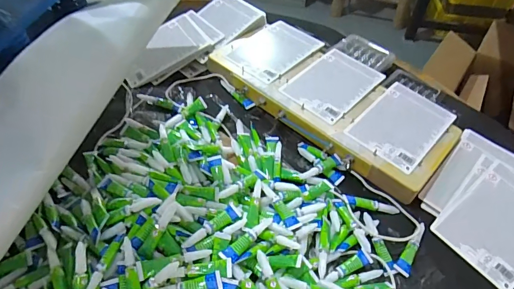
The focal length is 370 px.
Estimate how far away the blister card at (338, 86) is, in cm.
65.1
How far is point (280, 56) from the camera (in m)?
0.696
